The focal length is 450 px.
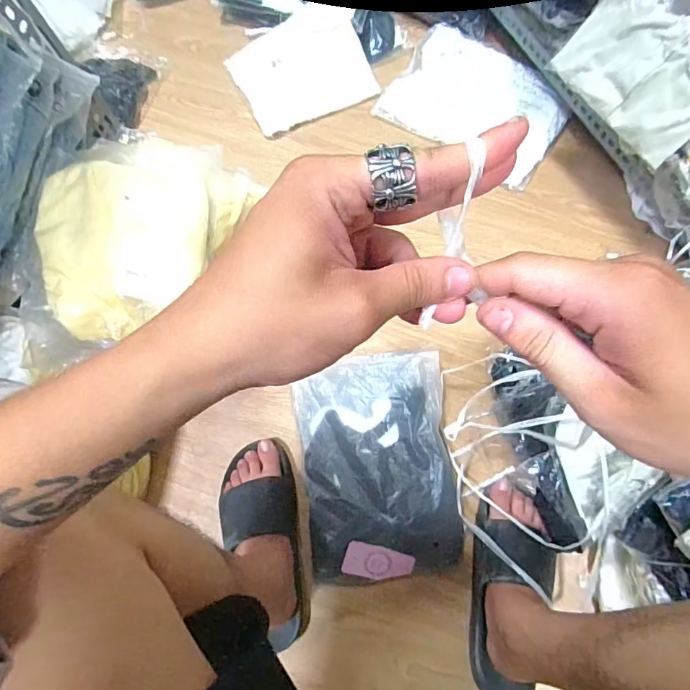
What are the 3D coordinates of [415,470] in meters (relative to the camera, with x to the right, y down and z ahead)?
(0.101, 0.181, 0.642)

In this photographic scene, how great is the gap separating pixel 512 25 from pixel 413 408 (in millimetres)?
729

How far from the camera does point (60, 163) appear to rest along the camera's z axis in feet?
1.938

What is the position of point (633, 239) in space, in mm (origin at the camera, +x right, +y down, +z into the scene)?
(505, -184, 782)

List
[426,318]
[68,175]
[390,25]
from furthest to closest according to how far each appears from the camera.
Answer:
[390,25], [68,175], [426,318]

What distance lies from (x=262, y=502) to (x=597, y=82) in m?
0.772

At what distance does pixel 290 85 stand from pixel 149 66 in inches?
11.45

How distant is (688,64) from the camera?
56.5cm

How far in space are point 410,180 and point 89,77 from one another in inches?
24.79

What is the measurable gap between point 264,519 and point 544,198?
27.91 inches

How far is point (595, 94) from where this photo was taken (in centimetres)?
64.4

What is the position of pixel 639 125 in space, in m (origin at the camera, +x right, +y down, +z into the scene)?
(0.409, -0.305, 0.621)

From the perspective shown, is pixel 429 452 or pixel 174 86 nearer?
pixel 429 452

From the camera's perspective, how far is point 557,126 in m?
0.825

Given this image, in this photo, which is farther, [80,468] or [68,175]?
[68,175]

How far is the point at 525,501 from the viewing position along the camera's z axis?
644 mm

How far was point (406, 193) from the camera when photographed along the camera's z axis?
16.6cm

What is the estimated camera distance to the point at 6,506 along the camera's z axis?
15.2cm

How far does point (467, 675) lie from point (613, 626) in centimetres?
29.7

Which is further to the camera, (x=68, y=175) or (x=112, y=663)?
(x=68, y=175)

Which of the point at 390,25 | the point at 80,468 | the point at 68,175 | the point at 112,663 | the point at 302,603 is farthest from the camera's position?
the point at 390,25

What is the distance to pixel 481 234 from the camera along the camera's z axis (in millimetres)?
802

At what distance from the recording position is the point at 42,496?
15.6 centimetres
